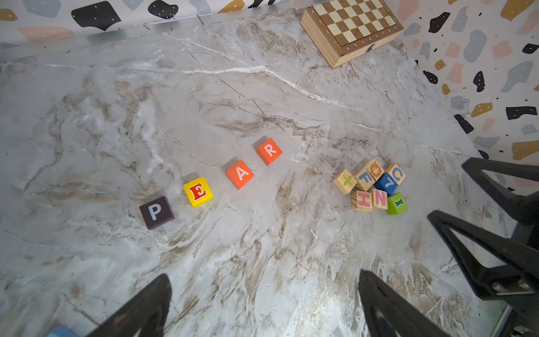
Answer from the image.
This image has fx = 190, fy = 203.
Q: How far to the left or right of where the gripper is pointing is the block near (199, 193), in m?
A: Probably 0.086 m to the left.
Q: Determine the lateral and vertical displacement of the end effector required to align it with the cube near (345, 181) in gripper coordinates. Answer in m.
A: Move the gripper 0.133 m to the right and 0.065 m down.
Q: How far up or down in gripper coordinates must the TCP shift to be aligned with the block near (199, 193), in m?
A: The gripper should go 0.043 m down.
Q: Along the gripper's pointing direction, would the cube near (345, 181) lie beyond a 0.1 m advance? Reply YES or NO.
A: YES.
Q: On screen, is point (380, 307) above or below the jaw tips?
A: In the photo, point (380, 307) is below the jaw tips.
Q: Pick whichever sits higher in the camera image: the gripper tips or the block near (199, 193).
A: In the camera image, the block near (199, 193) appears higher than the gripper tips.
